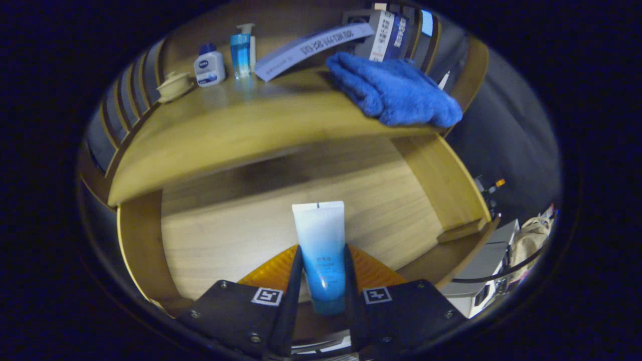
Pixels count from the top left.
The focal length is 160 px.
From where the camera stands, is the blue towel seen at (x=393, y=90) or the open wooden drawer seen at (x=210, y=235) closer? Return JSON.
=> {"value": "blue towel"}
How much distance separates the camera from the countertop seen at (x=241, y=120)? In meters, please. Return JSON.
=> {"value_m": 0.150}
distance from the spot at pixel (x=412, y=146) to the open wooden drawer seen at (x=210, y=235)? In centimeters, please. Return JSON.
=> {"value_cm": 37.5}
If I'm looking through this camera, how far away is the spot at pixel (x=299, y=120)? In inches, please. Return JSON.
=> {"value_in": 6.2}
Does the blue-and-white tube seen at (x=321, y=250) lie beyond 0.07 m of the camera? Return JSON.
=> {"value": true}
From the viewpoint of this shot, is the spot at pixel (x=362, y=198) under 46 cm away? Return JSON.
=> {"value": true}
